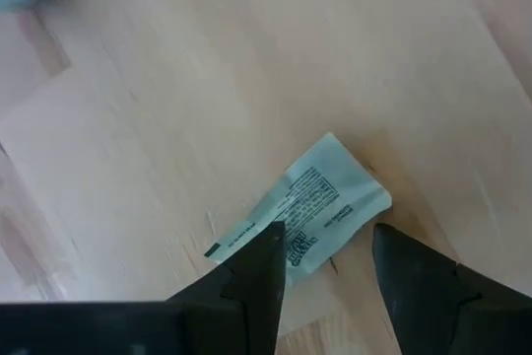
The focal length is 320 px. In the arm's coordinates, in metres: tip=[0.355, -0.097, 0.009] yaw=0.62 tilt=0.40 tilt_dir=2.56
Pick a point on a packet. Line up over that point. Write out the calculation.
Packet: pixel (303, 209)
Where the gripper would land: (330, 236)
Offset right in the picture ≈ -0.008 m
Offset up in the picture ≈ 0.009 m
Picture right, in the arm's axes = (cos(yaw), sin(yaw)) = (cos(0.62), sin(0.62)) = (0.814, 0.581)
Picture up, in the arm's axes = (-sin(yaw), cos(yaw)) = (-0.581, 0.814)
Move = offset right · picture right + offset up · picture up = -0.008 · (0.814, 0.581) + 0.009 · (-0.581, 0.814) = (-0.012, 0.003) m
Target = tip + move = (0.355, -0.097) + (-0.012, 0.003) = (0.343, -0.094) m
Length of the move = √((-0.012)² + 0.003²) = 0.012 m
Already lined up (within 0.02 m)? 0.012 < 0.02, so yes
